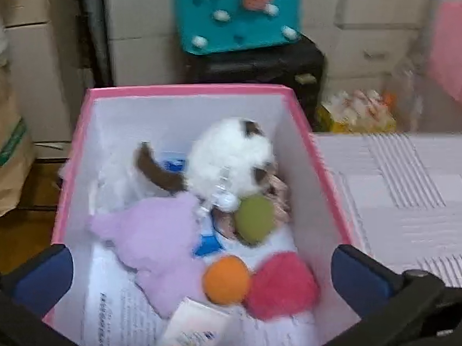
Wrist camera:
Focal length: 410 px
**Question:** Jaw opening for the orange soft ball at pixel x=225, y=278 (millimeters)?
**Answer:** 40 millimeters

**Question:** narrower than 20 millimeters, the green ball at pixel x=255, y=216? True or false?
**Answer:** false

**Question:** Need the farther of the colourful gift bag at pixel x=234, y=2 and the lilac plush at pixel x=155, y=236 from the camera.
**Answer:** the colourful gift bag

